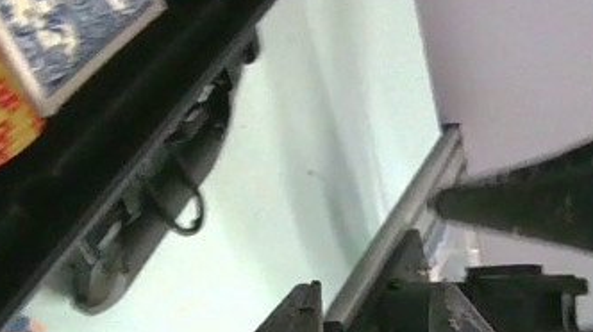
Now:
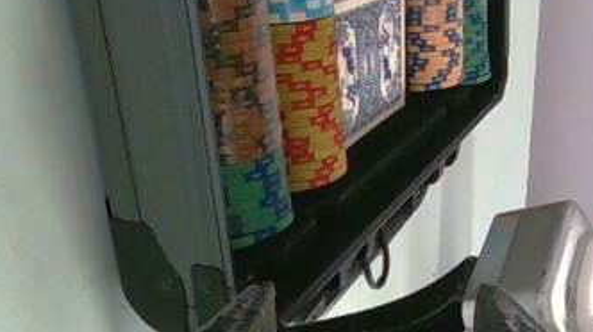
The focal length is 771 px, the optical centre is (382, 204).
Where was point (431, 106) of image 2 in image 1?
[199, 1]
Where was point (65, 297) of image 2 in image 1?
out of view
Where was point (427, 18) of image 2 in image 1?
out of view
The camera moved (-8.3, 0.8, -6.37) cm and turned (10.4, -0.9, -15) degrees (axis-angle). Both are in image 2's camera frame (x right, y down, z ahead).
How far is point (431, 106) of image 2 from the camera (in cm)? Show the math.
In image 1: (199, 1)
Lens distortion: small
With the camera's turn undone = (199, 1) rotated by (-10.4, 0.9, 15) degrees = (256, 107)
Parallax in x = 256 - 431 = -175 px
Pixels from centre = 256 - 382 = -126 px
Depth = (focal length * move right - pixels from centre * move ahead) / parallax = (771 * (-8.3) - (-126) * (-6.37)) / (-175) = (-6399.3 - 802.62) / (-175) = -7201.92 / (-175) = 41.2 cm
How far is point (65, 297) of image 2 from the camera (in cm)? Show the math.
In image 1: out of view, so can't triangulate
Depth by eye: about 23.4 cm
